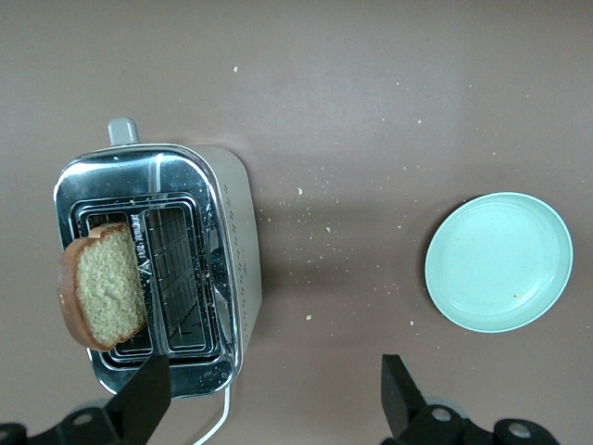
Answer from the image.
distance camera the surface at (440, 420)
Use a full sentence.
The surface at (440, 420) appears at a camera distance of 10.0 cm.
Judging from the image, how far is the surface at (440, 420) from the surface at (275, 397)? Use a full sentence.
A string stretched from the surface at (440, 420) to the surface at (275, 397) would measure 51.0 cm.
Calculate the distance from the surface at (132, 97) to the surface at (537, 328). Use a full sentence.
In the real scene, the surface at (132, 97) and the surface at (537, 328) are separated by 66.1 cm, point to point.
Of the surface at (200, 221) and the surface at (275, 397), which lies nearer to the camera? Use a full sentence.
Between the surface at (200, 221) and the surface at (275, 397), the one that comes first in depth is the surface at (200, 221).
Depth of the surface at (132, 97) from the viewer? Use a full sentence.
The camera sees the surface at (132, 97) at a depth of 47.0 cm.
